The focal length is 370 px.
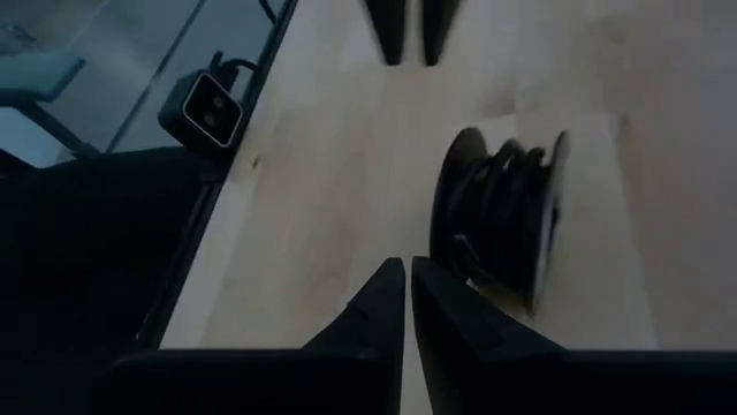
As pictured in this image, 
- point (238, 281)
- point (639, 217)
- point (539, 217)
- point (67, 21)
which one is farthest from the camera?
point (67, 21)

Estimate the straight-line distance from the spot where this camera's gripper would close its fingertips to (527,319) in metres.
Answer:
0.072

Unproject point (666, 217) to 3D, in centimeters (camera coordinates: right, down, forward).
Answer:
(12.0, 0.3, 15.1)

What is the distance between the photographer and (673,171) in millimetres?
159

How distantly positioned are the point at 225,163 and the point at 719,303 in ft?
0.927

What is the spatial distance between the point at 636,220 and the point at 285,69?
27.6 centimetres

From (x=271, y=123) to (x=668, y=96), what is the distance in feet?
0.803

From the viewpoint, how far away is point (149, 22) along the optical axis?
2.716 meters

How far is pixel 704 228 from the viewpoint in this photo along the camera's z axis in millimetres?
144

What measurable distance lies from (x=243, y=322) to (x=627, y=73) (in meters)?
0.241

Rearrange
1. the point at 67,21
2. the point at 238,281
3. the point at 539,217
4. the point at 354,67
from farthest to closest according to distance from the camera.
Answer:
1. the point at 67,21
2. the point at 354,67
3. the point at 238,281
4. the point at 539,217

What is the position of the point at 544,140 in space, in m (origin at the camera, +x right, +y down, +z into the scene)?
(0.088, -0.035, 0.190)

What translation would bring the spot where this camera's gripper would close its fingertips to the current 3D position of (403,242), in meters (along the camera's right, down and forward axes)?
(0.006, -0.001, 0.081)

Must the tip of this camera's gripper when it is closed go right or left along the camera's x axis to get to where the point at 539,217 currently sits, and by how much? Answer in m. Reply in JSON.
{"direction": "right", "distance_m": 0.046}

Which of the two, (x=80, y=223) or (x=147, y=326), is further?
(x=80, y=223)

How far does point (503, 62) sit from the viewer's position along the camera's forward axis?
22.9 cm

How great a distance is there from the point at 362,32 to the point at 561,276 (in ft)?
0.796

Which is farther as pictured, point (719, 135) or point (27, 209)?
point (27, 209)

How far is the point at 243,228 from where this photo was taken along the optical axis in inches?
9.44

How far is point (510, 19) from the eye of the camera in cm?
24.6

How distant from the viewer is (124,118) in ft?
6.765

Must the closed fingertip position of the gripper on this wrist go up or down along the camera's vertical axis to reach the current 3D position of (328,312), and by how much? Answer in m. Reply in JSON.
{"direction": "down", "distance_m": 0.033}

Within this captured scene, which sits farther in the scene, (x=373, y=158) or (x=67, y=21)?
(x=67, y=21)

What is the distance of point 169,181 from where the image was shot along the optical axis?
1.871 ft

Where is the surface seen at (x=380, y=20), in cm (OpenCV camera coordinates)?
(0.3, -6.4, 12.7)

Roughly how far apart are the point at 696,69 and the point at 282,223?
230mm

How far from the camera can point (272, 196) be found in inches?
9.65
